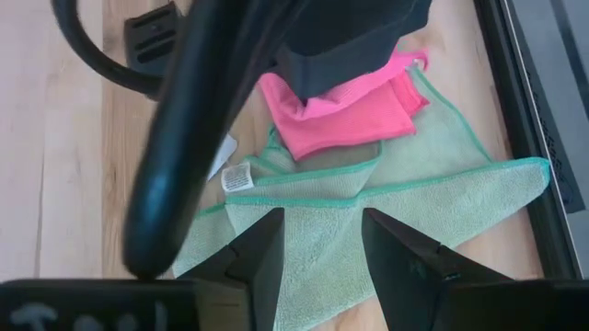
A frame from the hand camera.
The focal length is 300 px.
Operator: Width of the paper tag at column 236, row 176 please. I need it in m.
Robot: 0.024 metres
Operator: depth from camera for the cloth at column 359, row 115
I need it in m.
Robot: 0.277 metres
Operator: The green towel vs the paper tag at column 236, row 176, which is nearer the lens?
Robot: The paper tag
